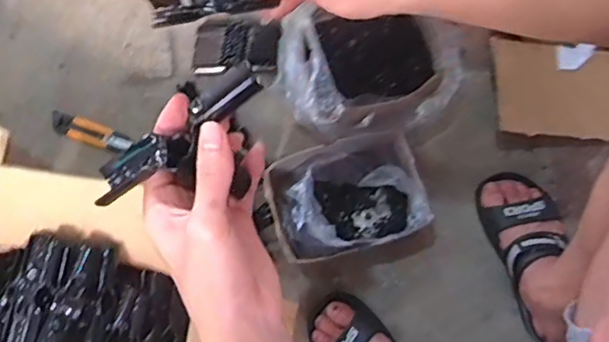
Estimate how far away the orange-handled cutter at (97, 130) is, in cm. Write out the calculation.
Opposite edges: (52, 118), (131, 145)
Physical size across the view ≈ 13.3 cm
Size in pixels = √((131 − 52)² + (145 − 118)²) = 83 px
Focal length ≈ 590 px
Distance = focal length × physical size / size in pixels = 590 × 13.3 / 83 = 94.5 cm
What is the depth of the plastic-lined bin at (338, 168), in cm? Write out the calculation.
Opposite edges: (273, 224), (422, 180)
Physical size across the view ≈ 22.5 cm
Size in pixels = √((422 − 273)² + (224 − 180)²) = 155 px
Distance = focal length × physical size / size in pixels = 590 × 22.5 / 155 = 85.6 cm
